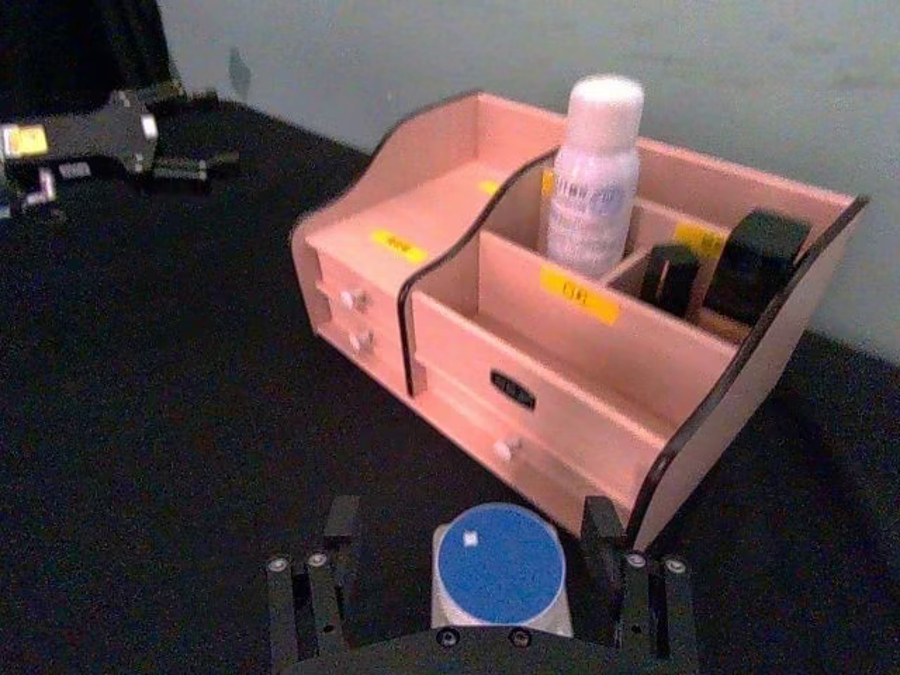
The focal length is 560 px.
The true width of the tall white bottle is 4.3 centimeters.
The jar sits 22.6 centimeters from the camera.
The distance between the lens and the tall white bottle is 27.5 centimeters.
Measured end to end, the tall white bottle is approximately 10.0 centimeters.
